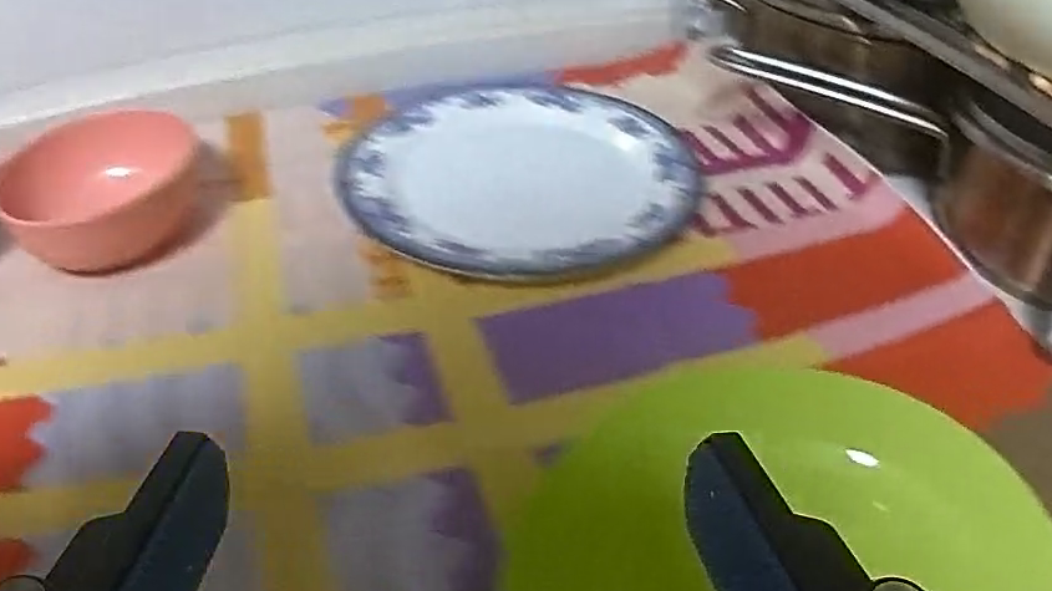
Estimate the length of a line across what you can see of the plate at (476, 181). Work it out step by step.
Actual size ≈ 21.2 cm
Edge pixels: (336, 183), (701, 183)
Size in the image = 701 - 336 = 365 px
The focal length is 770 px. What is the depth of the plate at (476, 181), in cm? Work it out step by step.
Depth = focal length * actual size / size in the image = 770 * 21.2 / 365 = 44.7 cm
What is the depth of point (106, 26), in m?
0.476
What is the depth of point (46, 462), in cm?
29.0
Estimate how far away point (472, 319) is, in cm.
36.3
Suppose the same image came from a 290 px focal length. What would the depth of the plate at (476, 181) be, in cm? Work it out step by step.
Depth = focal length * actual size / size in the image = 290 * 21.2 / 365 = 16.8 cm
